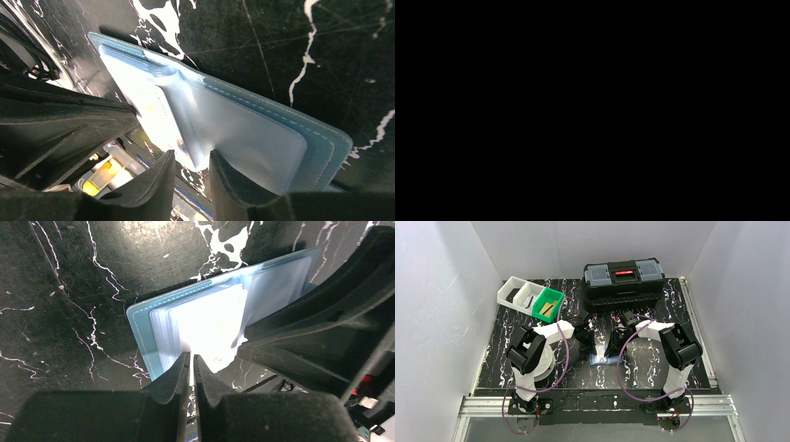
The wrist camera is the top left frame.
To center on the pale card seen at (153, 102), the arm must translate left.
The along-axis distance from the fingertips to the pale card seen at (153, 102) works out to 1.2 centimetres.
